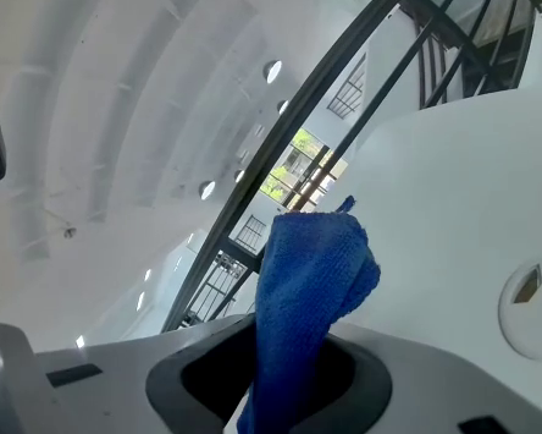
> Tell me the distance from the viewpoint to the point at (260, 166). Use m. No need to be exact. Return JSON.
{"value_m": 0.7}
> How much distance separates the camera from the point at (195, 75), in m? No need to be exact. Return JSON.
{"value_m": 3.4}
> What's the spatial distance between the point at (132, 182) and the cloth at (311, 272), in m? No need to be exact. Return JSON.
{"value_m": 5.1}
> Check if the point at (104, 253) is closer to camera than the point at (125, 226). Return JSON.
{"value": true}
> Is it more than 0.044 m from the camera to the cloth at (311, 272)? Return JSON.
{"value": true}
